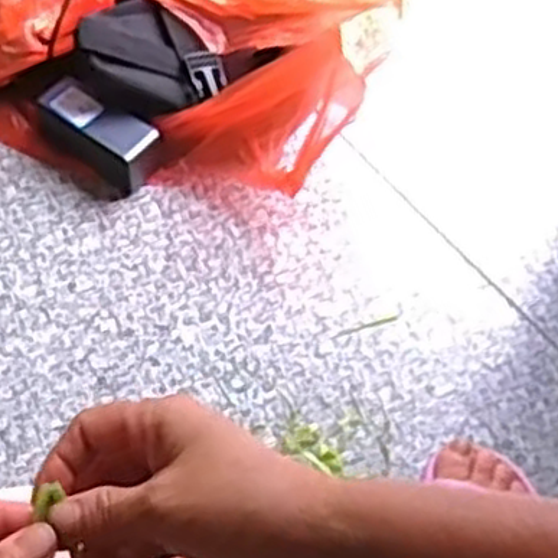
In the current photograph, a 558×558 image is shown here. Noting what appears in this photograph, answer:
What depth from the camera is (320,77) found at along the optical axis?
89.5 cm

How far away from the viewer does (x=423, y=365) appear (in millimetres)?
875

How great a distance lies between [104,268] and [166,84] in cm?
18.7

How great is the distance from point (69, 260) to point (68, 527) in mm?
563

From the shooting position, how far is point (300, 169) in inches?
34.92

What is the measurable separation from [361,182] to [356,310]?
0.141 metres

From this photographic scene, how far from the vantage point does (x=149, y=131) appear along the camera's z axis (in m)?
0.928

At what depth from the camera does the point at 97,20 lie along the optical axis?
929mm

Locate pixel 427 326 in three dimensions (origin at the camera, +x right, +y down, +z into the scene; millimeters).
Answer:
(127, 42, 898)

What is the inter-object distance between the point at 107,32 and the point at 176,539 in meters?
0.671

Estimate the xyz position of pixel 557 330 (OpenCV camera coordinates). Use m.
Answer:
(0.235, 0.046, 0.901)

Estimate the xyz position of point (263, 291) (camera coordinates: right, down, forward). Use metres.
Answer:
(-0.016, 0.012, 0.909)

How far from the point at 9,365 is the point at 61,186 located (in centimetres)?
20.4

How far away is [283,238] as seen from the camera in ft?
3.086

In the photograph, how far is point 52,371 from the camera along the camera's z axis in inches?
33.55

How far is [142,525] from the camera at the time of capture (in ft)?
1.196

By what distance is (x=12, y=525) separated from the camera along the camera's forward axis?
1.255 ft
